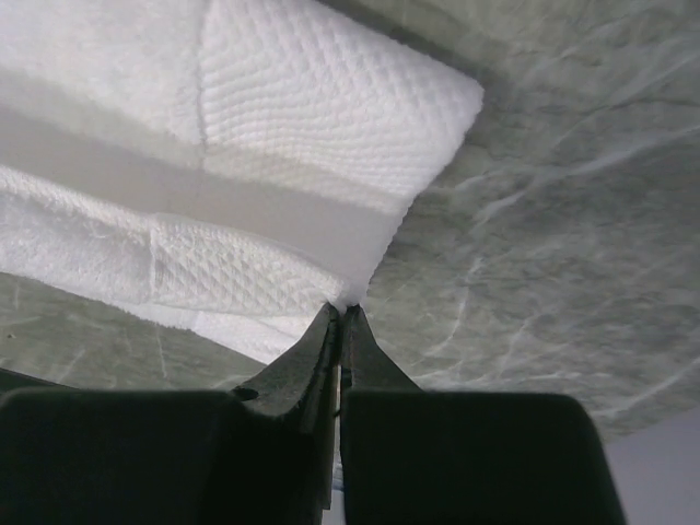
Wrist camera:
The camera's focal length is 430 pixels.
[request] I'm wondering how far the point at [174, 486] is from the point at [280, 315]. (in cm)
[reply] Roughly 14.7 centimetres
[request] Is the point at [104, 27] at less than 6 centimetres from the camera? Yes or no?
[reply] No
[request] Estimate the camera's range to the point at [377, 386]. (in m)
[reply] Roughly 0.079 metres
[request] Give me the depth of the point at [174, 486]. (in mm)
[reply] Roughly 30 millimetres
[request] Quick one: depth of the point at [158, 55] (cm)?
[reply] Roughly 13.4 centimetres
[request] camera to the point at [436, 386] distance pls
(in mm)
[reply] Roughly 272 millimetres
